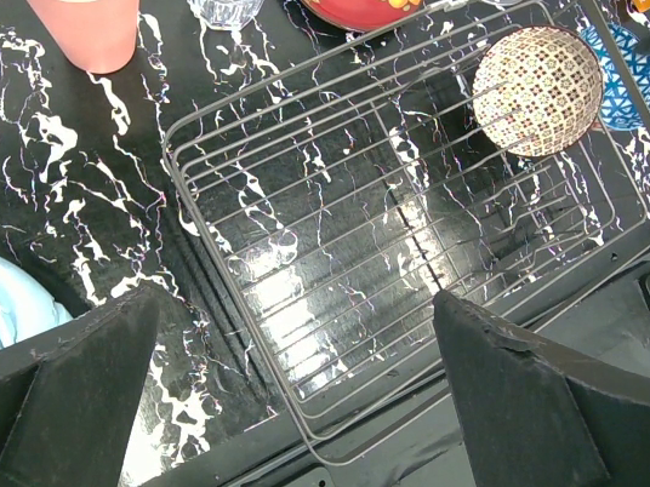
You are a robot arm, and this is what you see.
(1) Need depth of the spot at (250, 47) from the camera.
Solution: 439mm, roughly.
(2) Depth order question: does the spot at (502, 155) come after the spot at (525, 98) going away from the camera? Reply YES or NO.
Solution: YES
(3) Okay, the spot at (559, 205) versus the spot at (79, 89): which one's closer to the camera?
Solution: The spot at (79, 89) is closer to the camera.
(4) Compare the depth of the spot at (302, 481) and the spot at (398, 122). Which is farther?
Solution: The more distant is the spot at (398, 122).
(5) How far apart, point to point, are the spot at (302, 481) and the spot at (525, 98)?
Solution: approx 394mm
